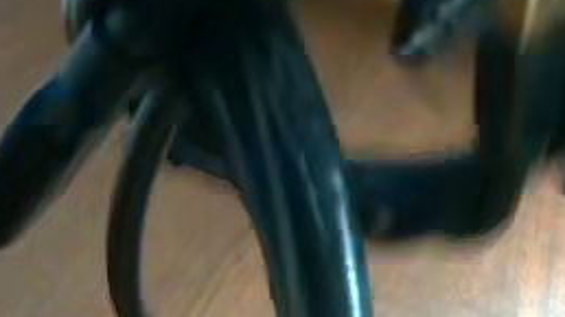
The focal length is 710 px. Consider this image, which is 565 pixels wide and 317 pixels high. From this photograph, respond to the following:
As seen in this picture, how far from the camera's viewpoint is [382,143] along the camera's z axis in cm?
69.2

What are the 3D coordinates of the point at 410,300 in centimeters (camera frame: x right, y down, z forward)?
(10.2, 11.3, 55.5)

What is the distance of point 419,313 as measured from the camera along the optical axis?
21.57 inches

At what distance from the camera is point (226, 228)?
576mm

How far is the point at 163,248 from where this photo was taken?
55.1 cm

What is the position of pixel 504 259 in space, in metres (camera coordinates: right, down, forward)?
(0.196, 0.089, 0.606)

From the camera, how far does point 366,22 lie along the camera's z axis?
0.85 metres

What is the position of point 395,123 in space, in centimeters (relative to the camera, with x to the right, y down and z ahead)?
(11.6, -3.6, 71.9)

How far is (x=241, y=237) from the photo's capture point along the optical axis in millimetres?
573

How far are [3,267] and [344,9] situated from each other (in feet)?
1.65

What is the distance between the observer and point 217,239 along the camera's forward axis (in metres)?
0.57

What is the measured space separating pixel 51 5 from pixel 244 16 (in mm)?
727

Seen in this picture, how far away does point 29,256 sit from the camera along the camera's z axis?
0.53m

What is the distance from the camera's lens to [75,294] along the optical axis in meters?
0.51

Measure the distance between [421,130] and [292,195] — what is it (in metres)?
0.67
